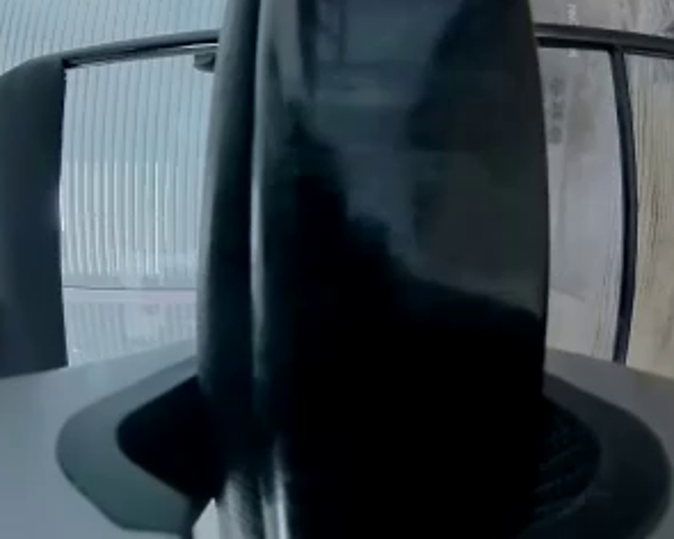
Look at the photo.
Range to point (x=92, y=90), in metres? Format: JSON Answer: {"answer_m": 0.579}
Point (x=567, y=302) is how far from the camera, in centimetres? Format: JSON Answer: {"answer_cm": 47.6}
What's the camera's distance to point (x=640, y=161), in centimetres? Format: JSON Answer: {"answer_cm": 31.8}
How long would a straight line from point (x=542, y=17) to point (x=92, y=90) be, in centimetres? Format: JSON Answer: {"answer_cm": 88.3}
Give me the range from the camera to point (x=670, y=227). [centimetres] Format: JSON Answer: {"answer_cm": 30.2}
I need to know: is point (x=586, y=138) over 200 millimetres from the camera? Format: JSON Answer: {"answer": true}
